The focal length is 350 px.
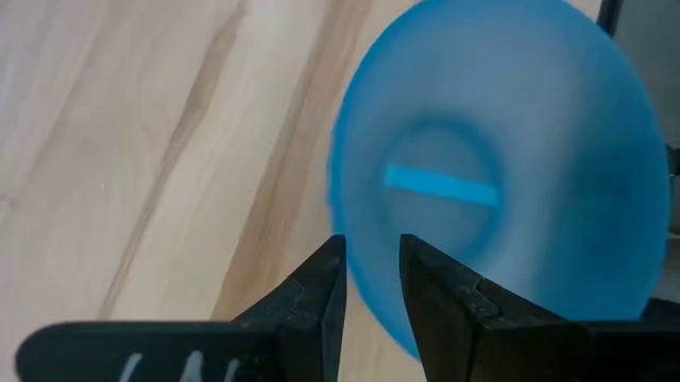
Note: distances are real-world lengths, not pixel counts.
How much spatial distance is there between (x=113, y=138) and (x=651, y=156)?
0.263 m

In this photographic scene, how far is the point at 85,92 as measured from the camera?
15.1 cm

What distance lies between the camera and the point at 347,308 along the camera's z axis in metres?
0.181

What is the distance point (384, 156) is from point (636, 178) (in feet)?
0.433

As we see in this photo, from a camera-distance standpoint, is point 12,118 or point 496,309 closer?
point 496,309

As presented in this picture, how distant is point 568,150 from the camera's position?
0.188 metres

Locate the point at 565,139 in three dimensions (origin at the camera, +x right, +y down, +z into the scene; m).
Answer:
(0.123, -0.030, 0.188)

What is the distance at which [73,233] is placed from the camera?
0.482 feet

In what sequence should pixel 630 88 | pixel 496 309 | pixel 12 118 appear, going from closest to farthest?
pixel 496 309 → pixel 12 118 → pixel 630 88

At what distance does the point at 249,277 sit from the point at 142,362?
0.448ft

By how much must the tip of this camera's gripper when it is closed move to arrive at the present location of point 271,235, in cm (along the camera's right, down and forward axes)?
(-4.6, 0.1, 6.2)

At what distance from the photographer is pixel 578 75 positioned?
18.1cm

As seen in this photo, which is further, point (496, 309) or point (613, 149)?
point (613, 149)

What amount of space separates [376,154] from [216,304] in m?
0.106

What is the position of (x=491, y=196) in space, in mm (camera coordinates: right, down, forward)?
(84, 1, 193)

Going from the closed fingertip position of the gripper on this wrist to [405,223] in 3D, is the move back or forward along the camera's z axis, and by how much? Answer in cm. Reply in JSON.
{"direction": "forward", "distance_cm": 6.9}

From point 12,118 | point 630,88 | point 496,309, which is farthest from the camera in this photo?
point 630,88

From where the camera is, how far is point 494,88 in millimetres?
182

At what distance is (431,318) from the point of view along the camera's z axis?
0.255 feet

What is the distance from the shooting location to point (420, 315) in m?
0.086

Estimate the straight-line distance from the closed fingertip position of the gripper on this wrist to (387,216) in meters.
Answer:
0.067

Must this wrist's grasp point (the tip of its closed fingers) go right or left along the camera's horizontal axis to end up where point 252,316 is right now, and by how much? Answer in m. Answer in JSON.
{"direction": "left", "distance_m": 0.026}

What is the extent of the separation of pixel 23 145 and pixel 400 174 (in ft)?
0.553

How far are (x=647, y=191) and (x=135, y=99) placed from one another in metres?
0.255

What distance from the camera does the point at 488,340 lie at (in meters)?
0.054

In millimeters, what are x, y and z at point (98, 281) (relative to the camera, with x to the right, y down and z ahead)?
(-107, 38, 149)

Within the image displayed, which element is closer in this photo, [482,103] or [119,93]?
[119,93]
